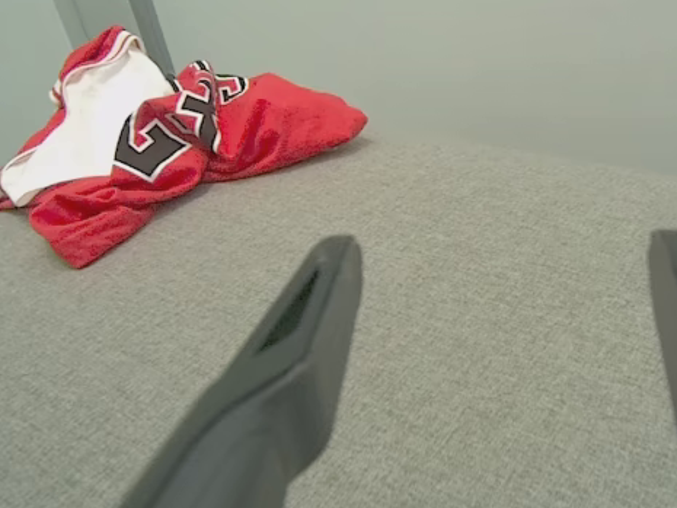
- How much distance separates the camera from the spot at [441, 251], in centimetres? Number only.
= 35.0
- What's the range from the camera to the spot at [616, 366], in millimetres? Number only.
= 260
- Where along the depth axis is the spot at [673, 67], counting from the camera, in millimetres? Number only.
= 627
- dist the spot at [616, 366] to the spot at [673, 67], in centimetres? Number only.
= 47.7
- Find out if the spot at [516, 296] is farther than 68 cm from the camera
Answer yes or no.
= no
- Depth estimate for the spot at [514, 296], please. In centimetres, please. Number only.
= 30.9
